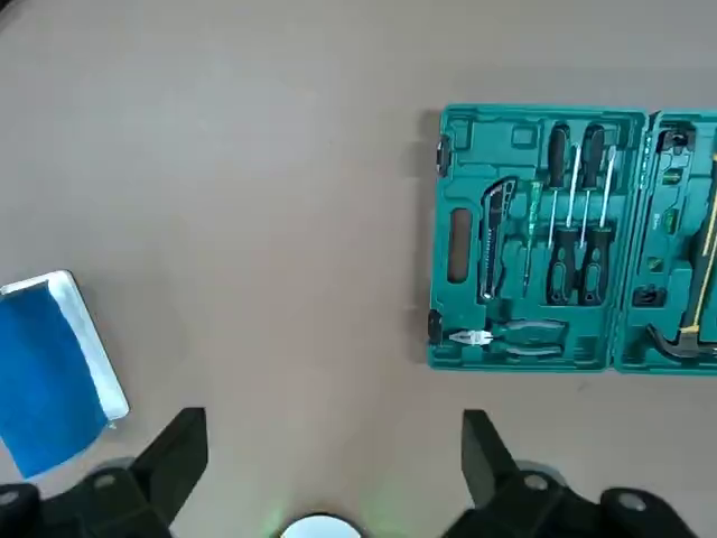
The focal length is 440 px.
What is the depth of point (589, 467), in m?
0.677
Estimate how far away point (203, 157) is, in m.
0.579
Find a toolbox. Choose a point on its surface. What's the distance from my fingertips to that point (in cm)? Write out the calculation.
Where the fingertips would meet: pixel (337, 416), depth ≈ 15.6 cm
Toolbox: pixel (576, 235), depth ≈ 56.9 cm
Forward = object depth - fingertip depth = 56.9 - 15.6 = 41.3 cm
Right of the fingertips ≈ 29.2 cm
Down from the fingertips ≈ -10.2 cm
Distance = √(forward² + right² + down²) = √(41.3² + 29.2² + (-10.2)²) = 51.6 cm
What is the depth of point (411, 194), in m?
0.586
